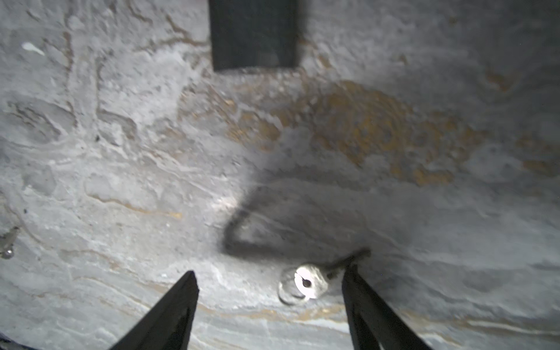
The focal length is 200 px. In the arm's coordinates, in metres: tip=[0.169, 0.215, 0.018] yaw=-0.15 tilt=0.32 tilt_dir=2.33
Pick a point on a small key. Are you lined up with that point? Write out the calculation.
Small key: at (313, 276)
Where the gripper would land: (273, 265)
Offset right in the image ≈ 0.021 m
Offset up in the image ≈ -0.001 m
Image right, in the arm's axes = (cos(yaw), sin(yaw)) = (cos(-0.15), sin(-0.15)) = (0.989, -0.149)
Image up, in the arm's axes = (-sin(yaw), cos(yaw)) = (0.149, 0.989)
Move = offset right × image right + offset up × image up = 0.021 × (0.989, -0.149) + (-0.001) × (0.149, 0.989) = (0.021, -0.004) m
Target = tip + move = (0.169, 0.215) + (0.021, -0.004) = (0.190, 0.211) m
Length of the move = √(0.021² + (-0.004)²) = 0.021 m
Lined up (within 0.02 m)? 0.021 ≥ 0.02, so no
